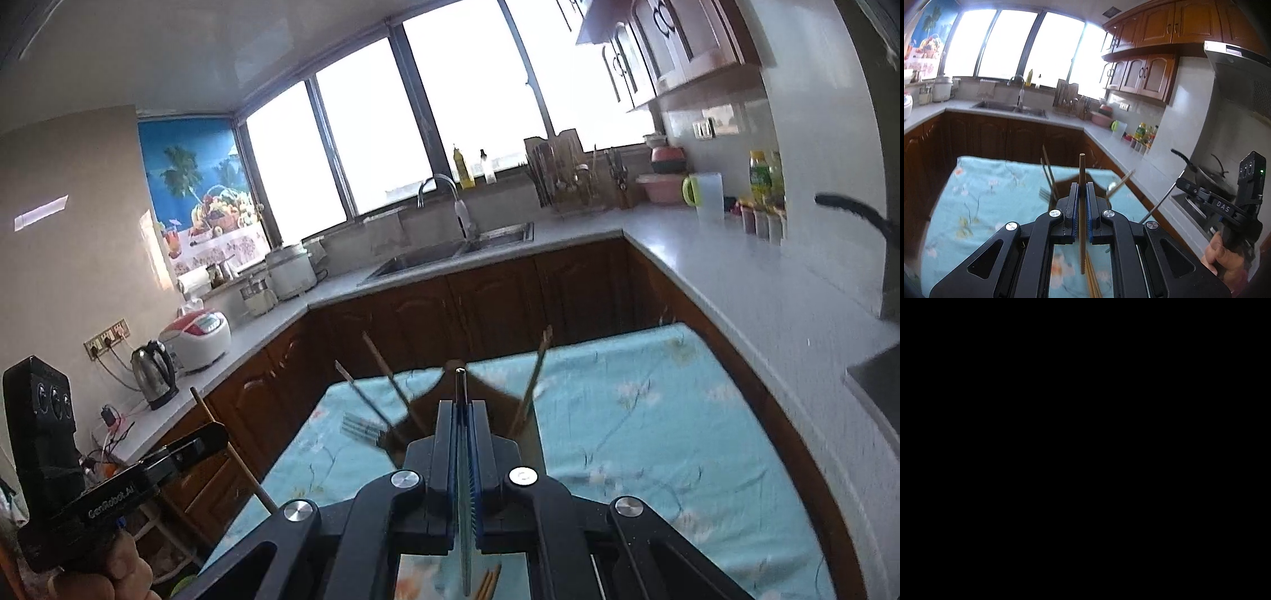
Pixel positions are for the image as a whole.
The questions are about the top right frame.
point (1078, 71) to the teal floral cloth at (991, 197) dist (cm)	192.1
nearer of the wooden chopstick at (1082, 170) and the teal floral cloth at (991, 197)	wooden chopstick
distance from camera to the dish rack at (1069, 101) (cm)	156.5
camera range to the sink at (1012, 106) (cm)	139.5
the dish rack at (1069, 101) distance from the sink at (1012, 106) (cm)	66.1
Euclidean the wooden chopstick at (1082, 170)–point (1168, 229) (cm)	56.3
